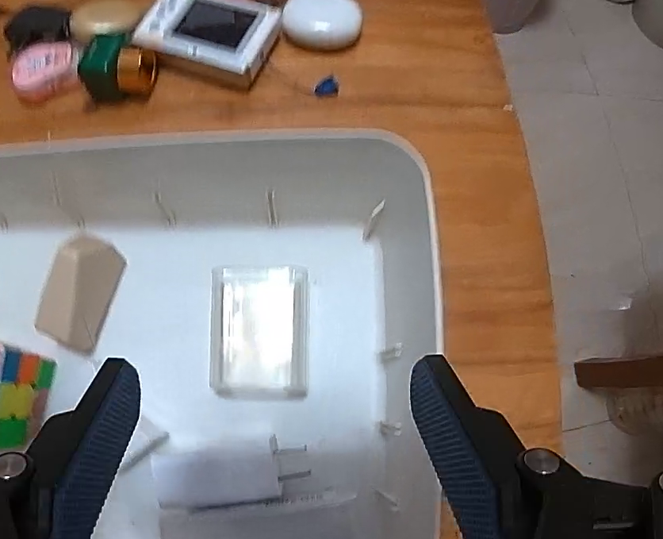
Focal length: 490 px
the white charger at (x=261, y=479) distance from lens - 19.3 centimeters
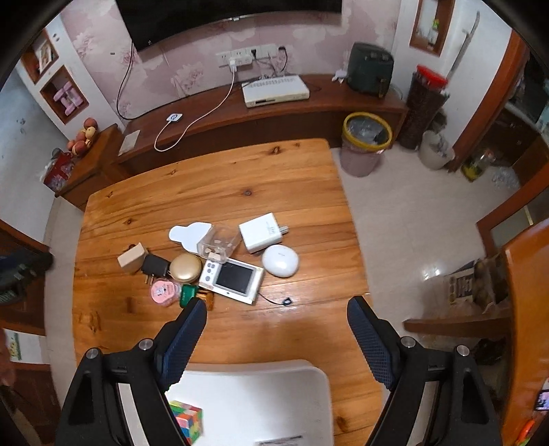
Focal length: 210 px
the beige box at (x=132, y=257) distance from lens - 29.9 centimeters
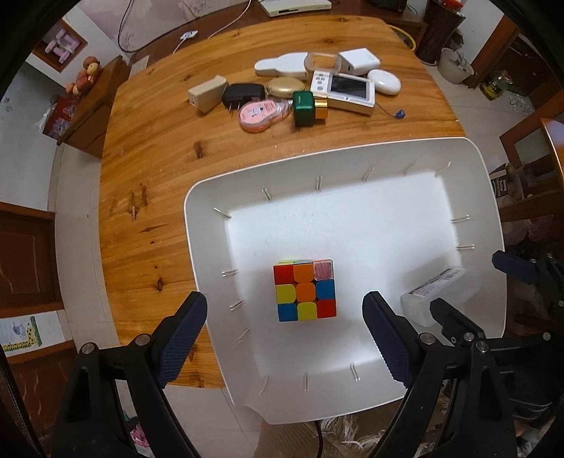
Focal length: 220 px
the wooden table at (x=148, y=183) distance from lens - 27.2 centimeters
